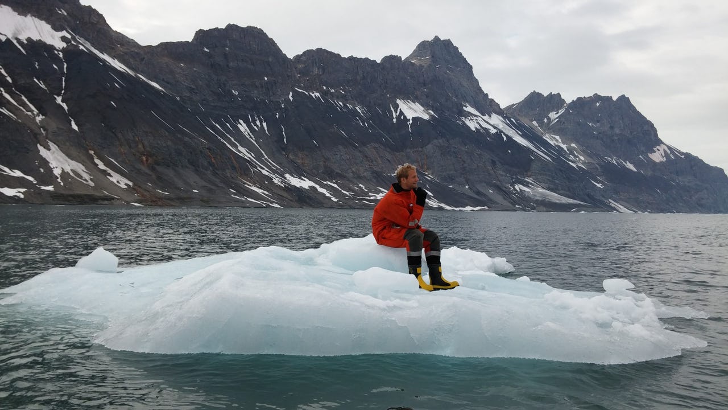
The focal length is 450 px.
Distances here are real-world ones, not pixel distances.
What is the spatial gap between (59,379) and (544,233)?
254 ft

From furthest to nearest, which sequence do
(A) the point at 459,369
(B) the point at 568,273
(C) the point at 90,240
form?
(C) the point at 90,240, (B) the point at 568,273, (A) the point at 459,369

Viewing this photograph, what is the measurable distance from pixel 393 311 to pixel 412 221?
106 inches

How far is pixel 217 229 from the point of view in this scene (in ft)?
197

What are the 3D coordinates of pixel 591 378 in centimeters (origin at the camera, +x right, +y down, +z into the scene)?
(432, 330, 846)

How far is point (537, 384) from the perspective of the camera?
26.5 ft

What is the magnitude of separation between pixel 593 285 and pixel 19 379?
26.3 meters

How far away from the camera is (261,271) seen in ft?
34.6

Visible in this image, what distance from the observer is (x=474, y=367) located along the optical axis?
8.84 m

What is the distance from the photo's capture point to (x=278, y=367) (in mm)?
8508

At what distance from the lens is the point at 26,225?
2024 inches

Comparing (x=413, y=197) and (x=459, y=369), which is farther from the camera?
(x=413, y=197)

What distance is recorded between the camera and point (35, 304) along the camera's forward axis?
12.0 meters

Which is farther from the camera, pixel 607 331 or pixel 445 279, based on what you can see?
pixel 445 279

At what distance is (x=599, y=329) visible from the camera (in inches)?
384

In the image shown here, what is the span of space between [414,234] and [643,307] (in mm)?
8346

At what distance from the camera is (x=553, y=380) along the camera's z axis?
8312 mm

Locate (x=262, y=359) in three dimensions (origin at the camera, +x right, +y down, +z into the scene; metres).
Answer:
(-2.01, 3.06, 8.84)

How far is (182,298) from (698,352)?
12204 millimetres

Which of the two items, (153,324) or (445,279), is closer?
(153,324)

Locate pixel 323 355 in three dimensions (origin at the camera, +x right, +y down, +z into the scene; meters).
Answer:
(-0.81, 3.01, 8.93)

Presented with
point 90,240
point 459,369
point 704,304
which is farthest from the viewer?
point 90,240

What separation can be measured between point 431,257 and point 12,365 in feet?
28.6
